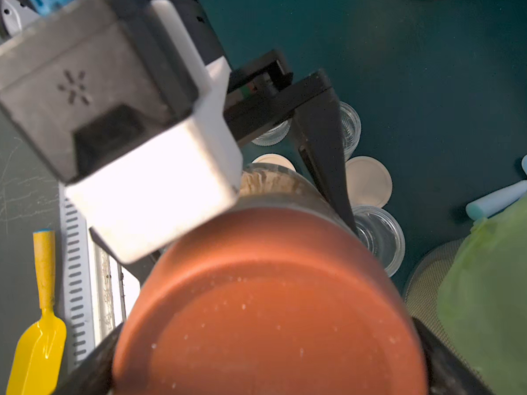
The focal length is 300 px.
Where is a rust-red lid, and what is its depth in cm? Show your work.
Pixel: (269, 336)
Edges: (123, 330), (413, 330)
Size in pixels = 413 - 123 = 290 px
True size ≈ 7.0 cm
Distance = focal length × true size / size in pixels = 300 × 7.0 / 290 = 7.2 cm
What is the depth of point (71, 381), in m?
0.071
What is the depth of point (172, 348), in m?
0.073
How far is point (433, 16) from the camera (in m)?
0.527
